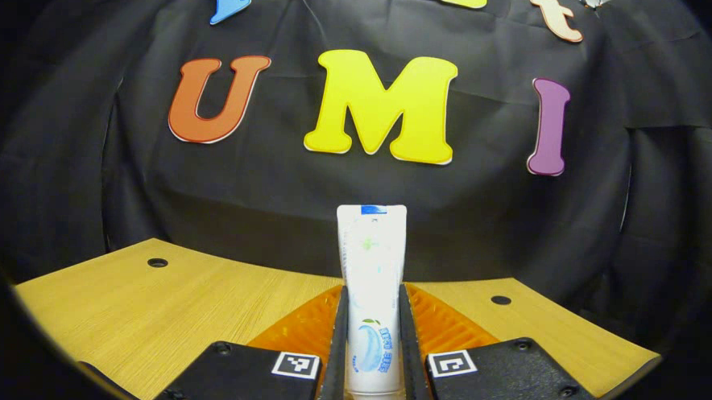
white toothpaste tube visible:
Yes
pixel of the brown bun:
Not in the image
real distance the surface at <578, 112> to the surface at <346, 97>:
72 cm
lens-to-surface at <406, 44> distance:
54 cm
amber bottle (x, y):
No amber bottle visible
